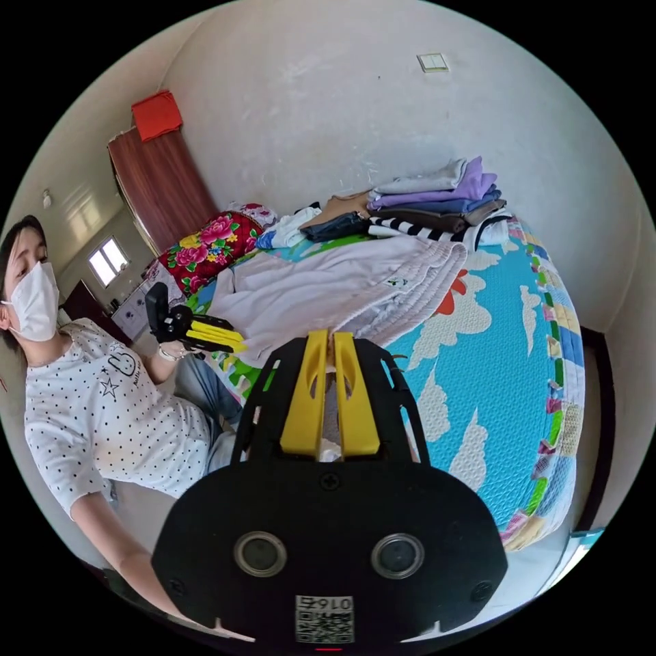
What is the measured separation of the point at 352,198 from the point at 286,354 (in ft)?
2.724

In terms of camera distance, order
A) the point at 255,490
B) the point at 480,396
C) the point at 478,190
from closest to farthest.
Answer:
the point at 255,490, the point at 480,396, the point at 478,190

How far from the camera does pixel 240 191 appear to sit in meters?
1.080

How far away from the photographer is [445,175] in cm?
33.3

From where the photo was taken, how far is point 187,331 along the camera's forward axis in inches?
10.67

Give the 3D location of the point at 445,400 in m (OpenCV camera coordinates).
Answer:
(0.120, 0.072, 0.174)

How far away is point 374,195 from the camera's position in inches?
18.07

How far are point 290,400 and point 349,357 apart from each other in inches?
1.46

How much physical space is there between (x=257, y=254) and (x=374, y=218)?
0.585 meters

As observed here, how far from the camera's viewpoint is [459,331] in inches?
8.72

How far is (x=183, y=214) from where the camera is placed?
109.2cm

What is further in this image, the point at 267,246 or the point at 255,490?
the point at 267,246

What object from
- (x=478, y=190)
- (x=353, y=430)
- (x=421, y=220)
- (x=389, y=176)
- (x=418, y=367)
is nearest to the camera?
(x=353, y=430)

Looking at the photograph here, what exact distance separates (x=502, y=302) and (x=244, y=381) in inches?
17.30

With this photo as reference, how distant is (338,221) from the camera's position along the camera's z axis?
59.5 centimetres

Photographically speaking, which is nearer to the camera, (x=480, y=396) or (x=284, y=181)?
(x=480, y=396)

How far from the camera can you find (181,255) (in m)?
0.857

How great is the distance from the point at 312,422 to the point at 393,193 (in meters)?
0.569

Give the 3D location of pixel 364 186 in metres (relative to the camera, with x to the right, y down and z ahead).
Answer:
(0.151, -0.661, 0.714)

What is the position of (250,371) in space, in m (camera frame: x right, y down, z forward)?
(-0.141, 0.067, 0.315)

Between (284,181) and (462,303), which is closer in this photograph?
(462,303)

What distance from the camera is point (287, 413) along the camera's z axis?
69 mm

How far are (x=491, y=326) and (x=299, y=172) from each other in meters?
1.095
